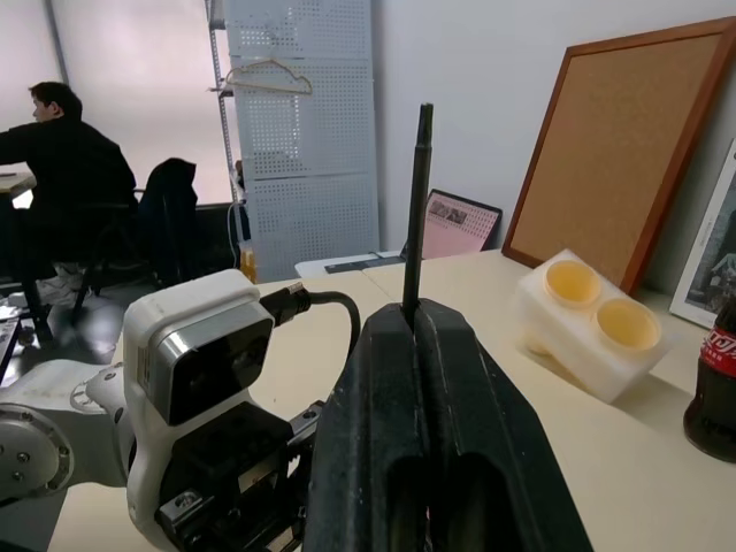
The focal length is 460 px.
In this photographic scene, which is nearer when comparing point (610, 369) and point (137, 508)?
point (137, 508)

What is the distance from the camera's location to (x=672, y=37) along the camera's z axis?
61.7cm

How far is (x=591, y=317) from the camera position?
1.443ft

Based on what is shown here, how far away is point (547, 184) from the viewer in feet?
2.65

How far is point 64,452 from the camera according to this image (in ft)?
0.75

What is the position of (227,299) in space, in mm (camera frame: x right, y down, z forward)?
(-48, 8, 161)

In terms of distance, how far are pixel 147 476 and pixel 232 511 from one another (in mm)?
37

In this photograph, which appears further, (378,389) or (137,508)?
(137,508)

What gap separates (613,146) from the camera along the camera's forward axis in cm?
68.8

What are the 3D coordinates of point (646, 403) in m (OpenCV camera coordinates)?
(0.276, 0.122, 0.435)

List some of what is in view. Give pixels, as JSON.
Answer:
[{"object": "seated person", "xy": [63, 173]}, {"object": "window", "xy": [127, 104]}]

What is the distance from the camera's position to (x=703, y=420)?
14.72 inches

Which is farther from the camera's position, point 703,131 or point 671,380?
point 703,131

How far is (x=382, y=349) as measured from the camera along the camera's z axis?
0.246 feet

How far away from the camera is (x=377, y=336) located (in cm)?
7.8

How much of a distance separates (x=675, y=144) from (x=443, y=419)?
2.309 feet

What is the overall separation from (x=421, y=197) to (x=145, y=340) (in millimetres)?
103

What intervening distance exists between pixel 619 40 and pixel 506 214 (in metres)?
0.40
